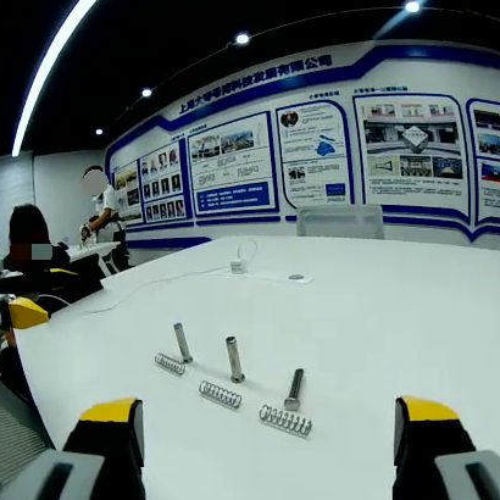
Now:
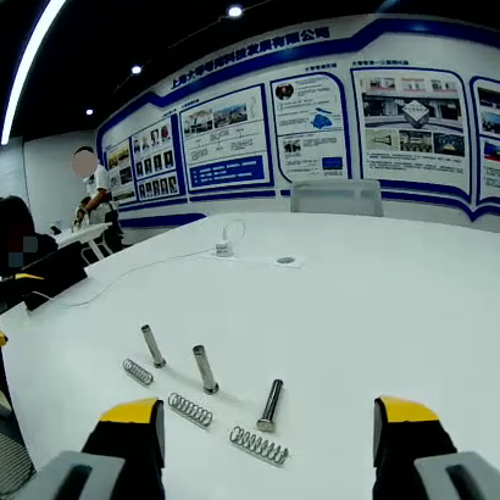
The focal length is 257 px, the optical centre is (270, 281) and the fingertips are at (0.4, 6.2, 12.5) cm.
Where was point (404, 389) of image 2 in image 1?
[419, 387]
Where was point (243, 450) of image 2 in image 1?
[271, 426]
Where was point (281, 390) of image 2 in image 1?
[302, 378]
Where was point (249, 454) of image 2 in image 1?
[277, 429]
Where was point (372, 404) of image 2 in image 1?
[393, 400]
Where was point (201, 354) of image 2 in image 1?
[233, 344]
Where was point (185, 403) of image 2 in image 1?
[216, 389]
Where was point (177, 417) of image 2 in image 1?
[206, 402]
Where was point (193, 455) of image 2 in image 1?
[225, 432]
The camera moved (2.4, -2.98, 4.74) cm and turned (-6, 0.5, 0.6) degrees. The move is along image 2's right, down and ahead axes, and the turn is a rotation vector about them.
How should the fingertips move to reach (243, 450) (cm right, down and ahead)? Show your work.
Same point in image 1: (271, 426)
Lens distortion: too large to triangulate
Depth ≈ 18.6 cm
Right of the camera ≈ -2.4 cm
Down from the camera ≈ 14.5 cm
From the fingertips = (right, down, depth) - fingertips = (-2.4, 14.5, 18.6) - (0.4, 6.2, 12.5) = (-2.8, 8.3, 6.1) cm
Between the fingers? no
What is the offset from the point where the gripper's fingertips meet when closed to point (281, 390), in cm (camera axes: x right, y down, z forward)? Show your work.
Same point in image 1: (302, 378)
Lens distortion: small
Corrected for the turn = (302, 378) rotated by (6, -0.5, -0.6) degrees = (300, 348)
Shift in y = 348 - 390 = -42 px
Pixels from centre = 348 - 281 = 67 px
Depth = (focal length × move down - pixels from centre × move ahead) / shift = (257 × (-2.98) - 67 × 4.74) / (-42) = (-765.86 - 317.58) / (-42) = -1083.44 / (-42) = 25.8 cm
Right of the camera ≈ 1.2 cm
Down from the camera ≈ 11.6 cm
From the fingertips = (right, down, depth) - fingertips = (1.2, 11.6, 25.8) - (0.4, 6.2, 12.5) = (0.8, 5.4, 13.3) cm
Between the fingers? no
